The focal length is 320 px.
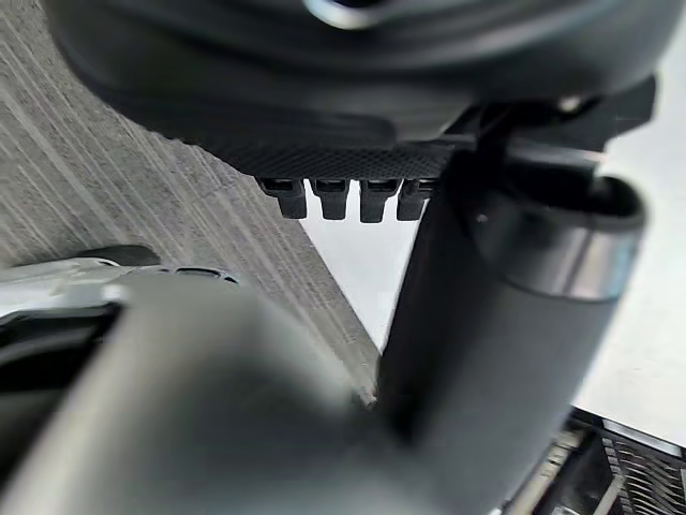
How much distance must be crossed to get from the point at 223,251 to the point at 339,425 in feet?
1.901

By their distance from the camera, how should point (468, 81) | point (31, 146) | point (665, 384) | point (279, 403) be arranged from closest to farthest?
point (468, 81) → point (279, 403) → point (665, 384) → point (31, 146)

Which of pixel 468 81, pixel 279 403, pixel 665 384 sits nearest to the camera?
pixel 468 81

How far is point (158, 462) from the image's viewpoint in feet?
0.197

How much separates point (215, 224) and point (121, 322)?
1.780 feet

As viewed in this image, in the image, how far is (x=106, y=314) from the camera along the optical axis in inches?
3.59

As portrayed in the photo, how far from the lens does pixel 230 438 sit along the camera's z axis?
0.206ft

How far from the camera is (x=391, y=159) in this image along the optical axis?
0.073 metres

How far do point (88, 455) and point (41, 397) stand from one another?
3.9 centimetres

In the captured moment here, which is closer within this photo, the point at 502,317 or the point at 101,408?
the point at 502,317

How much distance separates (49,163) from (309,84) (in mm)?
626

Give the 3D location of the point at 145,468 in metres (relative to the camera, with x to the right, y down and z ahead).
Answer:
(-0.041, 0.036, 0.060)

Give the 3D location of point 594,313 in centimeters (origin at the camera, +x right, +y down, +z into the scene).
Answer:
(3.0, 0.5, 4.2)

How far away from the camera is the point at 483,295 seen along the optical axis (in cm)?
4.3

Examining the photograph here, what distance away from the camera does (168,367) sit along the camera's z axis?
0.274 ft

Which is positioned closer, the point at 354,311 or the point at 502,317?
the point at 502,317

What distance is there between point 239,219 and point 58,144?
270mm

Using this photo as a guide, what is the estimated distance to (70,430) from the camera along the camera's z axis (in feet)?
0.228

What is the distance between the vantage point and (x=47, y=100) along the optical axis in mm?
448

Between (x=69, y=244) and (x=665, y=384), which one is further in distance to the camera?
(x=69, y=244)

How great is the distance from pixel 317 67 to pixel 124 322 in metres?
0.076

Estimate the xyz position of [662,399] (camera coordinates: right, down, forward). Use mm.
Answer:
(244, 102, 260)

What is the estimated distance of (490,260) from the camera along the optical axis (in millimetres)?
42
